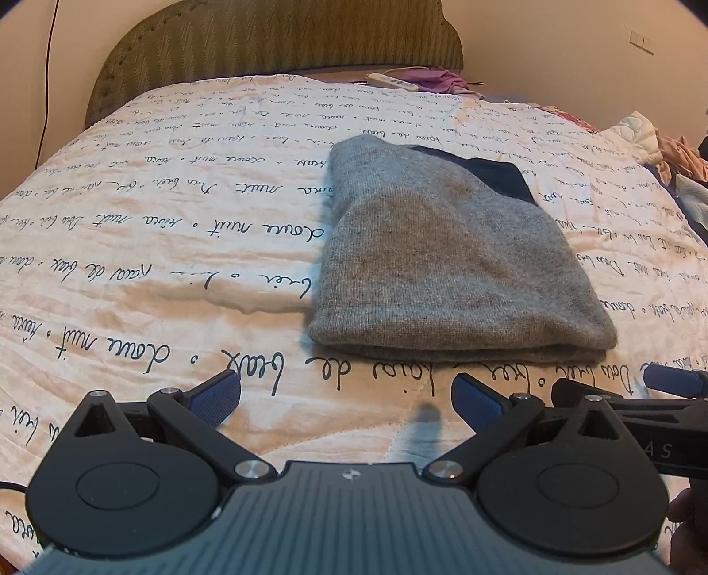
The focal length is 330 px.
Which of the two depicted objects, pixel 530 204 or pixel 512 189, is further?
pixel 512 189

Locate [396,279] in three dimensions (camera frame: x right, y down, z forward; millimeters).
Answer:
(28, -11, 191)

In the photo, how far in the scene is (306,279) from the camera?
20.7cm

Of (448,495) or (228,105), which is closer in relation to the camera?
(448,495)

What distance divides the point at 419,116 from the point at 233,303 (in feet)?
1.663

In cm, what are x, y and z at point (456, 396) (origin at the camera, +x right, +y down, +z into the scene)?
(4.6, 4.3, 13.2)

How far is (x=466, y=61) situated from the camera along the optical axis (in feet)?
5.768

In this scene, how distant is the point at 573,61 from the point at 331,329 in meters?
2.270

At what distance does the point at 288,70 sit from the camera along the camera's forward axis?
101.1cm

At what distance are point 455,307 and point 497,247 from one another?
0.247 feet

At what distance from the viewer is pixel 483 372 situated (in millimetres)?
184

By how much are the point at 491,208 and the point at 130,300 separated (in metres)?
0.285

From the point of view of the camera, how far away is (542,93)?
1529 millimetres

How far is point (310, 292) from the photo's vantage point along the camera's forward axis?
199 mm

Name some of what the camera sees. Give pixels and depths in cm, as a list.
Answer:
- folded grey knit garment (447, 261): 20.3 cm
- white remote (392, 82): 87.8 cm
- green padded headboard (275, 40): 88.5 cm

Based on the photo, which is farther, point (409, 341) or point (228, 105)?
point (228, 105)

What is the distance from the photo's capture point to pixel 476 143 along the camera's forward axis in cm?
45.6

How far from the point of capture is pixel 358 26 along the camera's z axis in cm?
106.8
